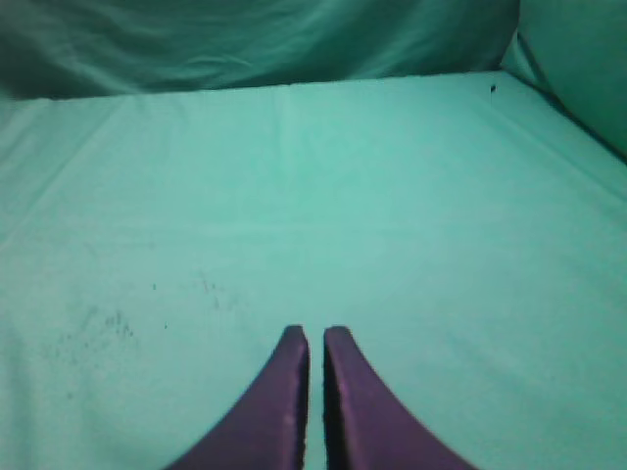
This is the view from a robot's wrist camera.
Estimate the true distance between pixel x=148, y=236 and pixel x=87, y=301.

around 7.7cm

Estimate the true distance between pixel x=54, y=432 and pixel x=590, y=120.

around 52.9cm

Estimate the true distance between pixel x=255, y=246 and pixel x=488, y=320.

around 18.1cm

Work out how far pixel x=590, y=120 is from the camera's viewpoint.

around 49.7cm

